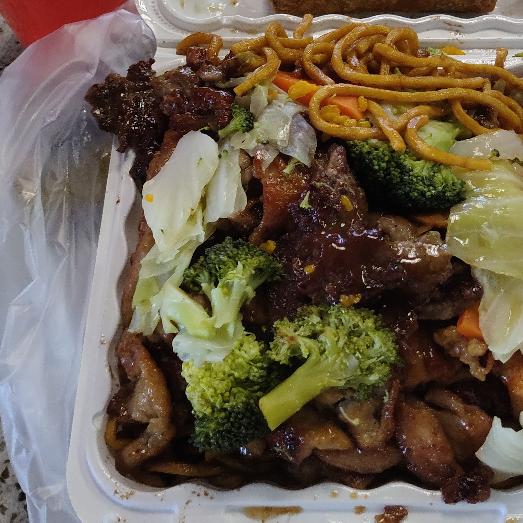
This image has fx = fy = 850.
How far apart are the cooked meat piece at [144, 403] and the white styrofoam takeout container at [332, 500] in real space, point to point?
0.082 meters
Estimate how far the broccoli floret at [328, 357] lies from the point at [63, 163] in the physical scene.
0.173 meters
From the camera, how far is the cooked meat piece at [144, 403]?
0.333 meters
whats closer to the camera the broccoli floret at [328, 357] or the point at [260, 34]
the broccoli floret at [328, 357]
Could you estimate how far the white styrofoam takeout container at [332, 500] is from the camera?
0.320 meters
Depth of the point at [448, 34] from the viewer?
0.419 meters
